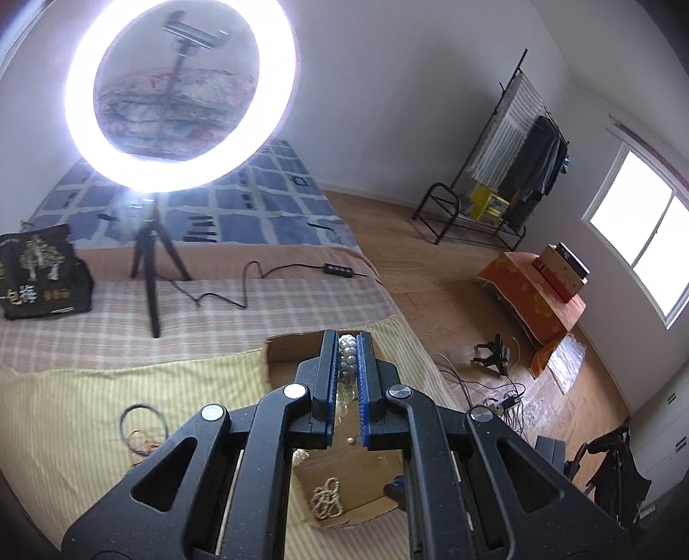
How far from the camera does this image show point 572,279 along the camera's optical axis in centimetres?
130.2

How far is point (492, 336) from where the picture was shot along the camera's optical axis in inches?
48.99

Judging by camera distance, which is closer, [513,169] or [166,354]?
[166,354]

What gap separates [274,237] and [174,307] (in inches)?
12.57

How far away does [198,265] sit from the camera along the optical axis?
17.70 inches

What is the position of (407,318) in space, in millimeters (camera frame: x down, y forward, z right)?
(196, 1093, 261)

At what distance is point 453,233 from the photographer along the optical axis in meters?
2.15

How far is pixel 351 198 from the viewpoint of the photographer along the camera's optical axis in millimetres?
1841

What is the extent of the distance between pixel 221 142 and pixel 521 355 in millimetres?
1628

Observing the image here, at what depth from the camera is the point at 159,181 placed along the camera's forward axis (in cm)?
23.6

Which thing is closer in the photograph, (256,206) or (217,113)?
(256,206)

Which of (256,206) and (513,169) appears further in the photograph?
(513,169)

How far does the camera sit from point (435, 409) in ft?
0.22

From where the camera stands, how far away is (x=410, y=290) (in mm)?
1263

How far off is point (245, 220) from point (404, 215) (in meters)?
1.56

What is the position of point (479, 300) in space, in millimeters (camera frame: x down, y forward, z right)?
(176, 1476, 818)

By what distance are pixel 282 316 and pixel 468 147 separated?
2.21 meters
